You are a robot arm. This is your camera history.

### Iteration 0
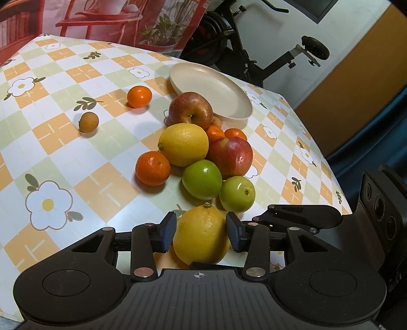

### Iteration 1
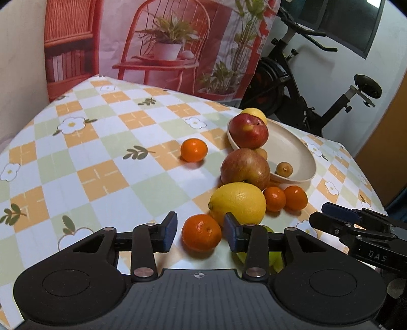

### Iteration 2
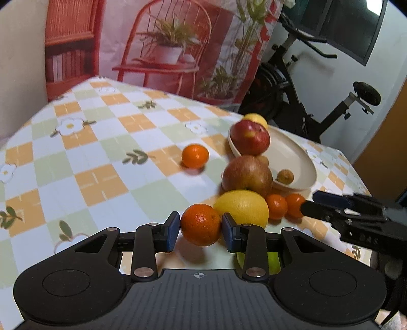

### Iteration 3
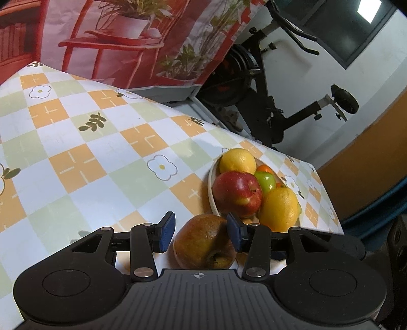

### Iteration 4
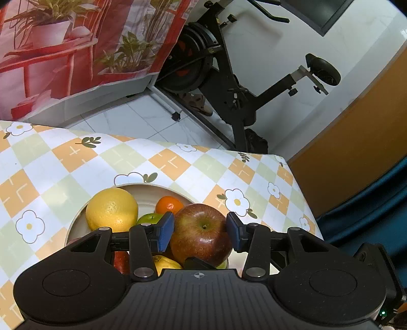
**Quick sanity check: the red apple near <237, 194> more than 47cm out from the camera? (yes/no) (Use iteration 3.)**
No.


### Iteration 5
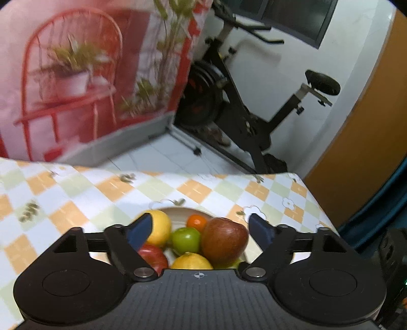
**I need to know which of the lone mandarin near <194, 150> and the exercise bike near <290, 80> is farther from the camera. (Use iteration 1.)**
The exercise bike.

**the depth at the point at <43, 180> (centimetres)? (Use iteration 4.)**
About 18.3cm.

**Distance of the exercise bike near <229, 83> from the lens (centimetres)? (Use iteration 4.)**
About 87.7cm.

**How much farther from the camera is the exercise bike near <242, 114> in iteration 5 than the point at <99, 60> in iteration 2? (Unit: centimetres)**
45.2cm.

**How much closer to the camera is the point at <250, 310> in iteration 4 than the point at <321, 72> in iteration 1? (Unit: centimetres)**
106.3cm.

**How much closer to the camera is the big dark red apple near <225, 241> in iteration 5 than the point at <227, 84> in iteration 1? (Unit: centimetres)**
94.0cm.

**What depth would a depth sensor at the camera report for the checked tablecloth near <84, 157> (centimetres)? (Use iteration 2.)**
About 23.5cm.

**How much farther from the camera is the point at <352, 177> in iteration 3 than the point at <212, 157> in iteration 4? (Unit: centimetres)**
32.1cm.

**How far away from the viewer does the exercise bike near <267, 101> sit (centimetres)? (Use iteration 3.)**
About 96.5cm.

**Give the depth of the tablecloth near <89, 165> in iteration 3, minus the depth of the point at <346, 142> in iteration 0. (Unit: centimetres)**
-59.8cm.

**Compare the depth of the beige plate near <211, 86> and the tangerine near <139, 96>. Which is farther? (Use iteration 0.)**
The beige plate.

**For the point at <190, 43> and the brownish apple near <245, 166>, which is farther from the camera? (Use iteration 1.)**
The point at <190, 43>.

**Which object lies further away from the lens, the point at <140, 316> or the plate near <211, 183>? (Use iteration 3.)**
The plate near <211, 183>.

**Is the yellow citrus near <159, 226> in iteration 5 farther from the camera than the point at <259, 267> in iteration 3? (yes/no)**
Yes.

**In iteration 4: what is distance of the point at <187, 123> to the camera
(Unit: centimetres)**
About 118.3cm.

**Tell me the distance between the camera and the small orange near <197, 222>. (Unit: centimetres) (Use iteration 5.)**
About 26.9cm.

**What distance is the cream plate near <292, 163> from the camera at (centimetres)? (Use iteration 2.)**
About 37.7cm.

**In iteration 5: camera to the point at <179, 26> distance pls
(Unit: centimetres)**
About 73.3cm.

